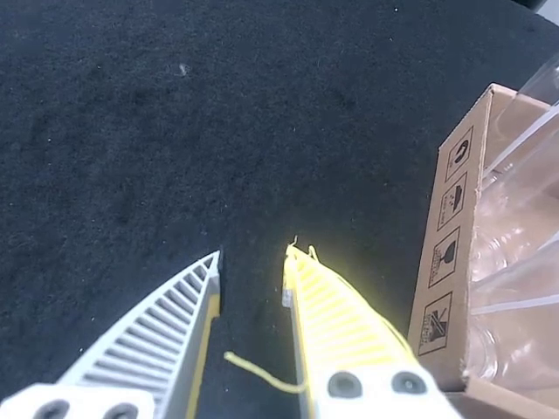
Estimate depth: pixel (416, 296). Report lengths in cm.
19.6

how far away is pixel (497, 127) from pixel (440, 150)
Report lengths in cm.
4.2

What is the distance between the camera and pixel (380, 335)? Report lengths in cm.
9.1

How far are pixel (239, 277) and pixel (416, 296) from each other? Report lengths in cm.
8.7

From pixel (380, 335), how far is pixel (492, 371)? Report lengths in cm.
12.8

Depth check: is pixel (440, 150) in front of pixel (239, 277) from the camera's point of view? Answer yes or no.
no

